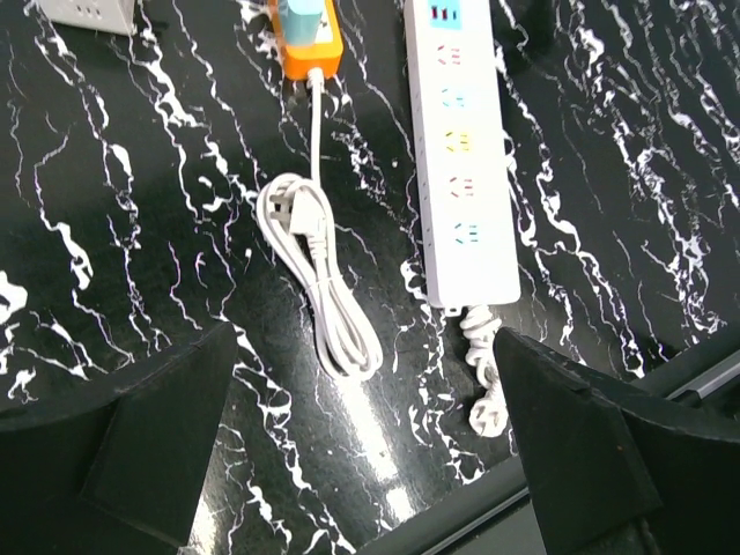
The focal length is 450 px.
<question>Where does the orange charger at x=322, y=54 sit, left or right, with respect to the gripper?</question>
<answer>left</answer>
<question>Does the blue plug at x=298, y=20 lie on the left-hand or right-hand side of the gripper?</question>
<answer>left</answer>
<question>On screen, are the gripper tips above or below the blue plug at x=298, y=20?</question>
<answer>below</answer>
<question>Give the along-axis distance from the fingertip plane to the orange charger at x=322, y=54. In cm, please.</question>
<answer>30.7</answer>
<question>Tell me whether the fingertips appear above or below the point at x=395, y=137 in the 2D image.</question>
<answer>below</answer>
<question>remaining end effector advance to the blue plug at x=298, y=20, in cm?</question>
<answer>28.9</answer>
